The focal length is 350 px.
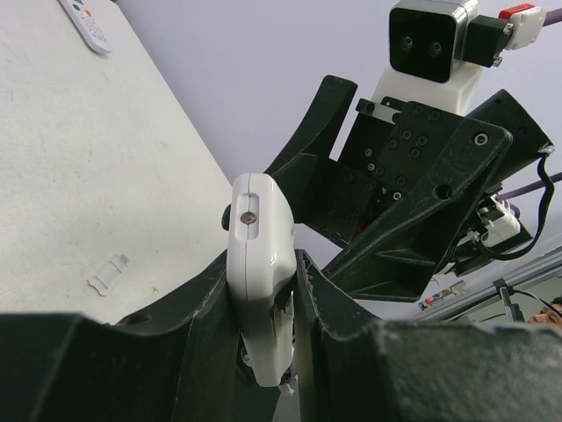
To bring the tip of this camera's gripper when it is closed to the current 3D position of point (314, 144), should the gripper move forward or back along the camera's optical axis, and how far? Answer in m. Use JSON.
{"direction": "forward", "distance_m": 0.062}

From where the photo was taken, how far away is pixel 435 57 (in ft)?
0.645

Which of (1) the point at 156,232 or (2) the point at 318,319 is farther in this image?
(1) the point at 156,232

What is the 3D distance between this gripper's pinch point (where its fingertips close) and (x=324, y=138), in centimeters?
9.9

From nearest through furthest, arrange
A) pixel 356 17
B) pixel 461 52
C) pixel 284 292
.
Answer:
pixel 284 292 < pixel 461 52 < pixel 356 17

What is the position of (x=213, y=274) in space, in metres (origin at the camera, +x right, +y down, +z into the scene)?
(-0.020, 0.019, 0.108)

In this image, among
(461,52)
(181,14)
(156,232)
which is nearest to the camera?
(461,52)

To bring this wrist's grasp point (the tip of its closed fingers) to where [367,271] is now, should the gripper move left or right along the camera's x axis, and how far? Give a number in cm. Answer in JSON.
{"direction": "right", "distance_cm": 4.7}

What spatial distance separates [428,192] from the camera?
0.167 m

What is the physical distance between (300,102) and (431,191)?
658mm

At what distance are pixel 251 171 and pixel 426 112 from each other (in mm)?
655

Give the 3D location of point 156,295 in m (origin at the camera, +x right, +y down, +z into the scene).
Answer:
(-0.148, 0.098, 0.417)

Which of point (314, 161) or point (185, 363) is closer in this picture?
point (185, 363)

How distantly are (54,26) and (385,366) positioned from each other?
68.1 cm

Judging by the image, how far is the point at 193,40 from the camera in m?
0.808

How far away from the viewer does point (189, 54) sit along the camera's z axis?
2.675 feet

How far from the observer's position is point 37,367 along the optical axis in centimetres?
3.1

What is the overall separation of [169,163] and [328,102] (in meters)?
0.454

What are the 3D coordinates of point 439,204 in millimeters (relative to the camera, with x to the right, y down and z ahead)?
(76, -5, 163)

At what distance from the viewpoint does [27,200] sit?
0.332m

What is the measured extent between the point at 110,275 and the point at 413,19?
1.183 feet

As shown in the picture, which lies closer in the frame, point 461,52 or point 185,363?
point 185,363

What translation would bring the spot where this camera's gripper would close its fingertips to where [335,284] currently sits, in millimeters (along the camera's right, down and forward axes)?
(30, 13, 0)

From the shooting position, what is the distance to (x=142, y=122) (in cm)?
60.8

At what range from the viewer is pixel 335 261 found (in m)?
0.152

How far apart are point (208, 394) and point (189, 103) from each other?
84.2 cm

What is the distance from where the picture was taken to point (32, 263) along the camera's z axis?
304 mm
